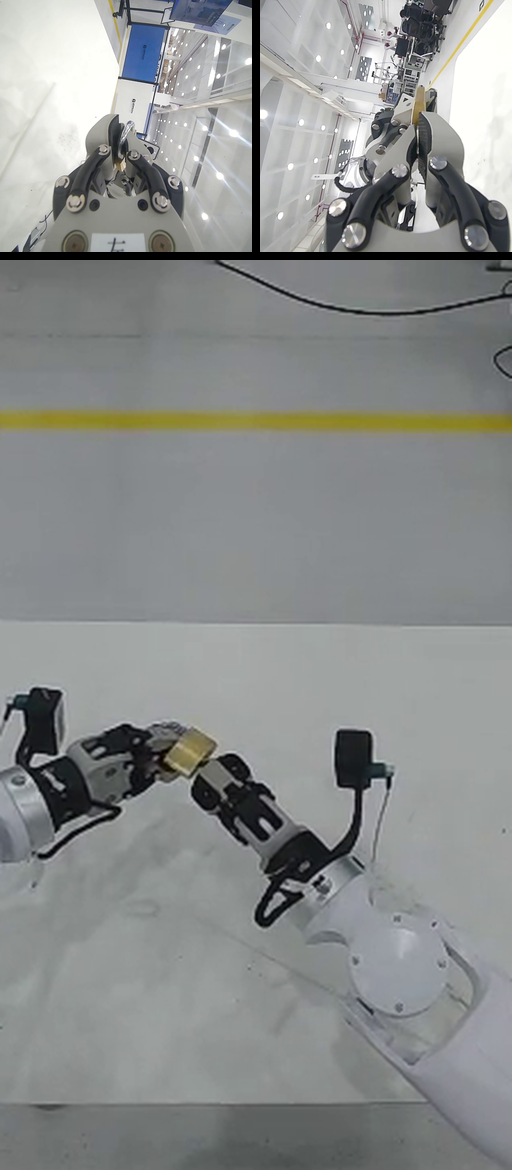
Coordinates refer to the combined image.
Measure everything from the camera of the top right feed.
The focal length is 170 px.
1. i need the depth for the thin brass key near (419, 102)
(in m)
approximately 0.142 m
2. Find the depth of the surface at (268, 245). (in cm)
approximately 388.3 cm
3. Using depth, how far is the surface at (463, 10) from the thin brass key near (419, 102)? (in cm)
approximately 337.6 cm
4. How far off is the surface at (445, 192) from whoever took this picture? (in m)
approximately 0.074 m
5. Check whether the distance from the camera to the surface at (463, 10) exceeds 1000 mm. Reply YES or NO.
YES
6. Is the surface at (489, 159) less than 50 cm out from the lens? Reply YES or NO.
YES
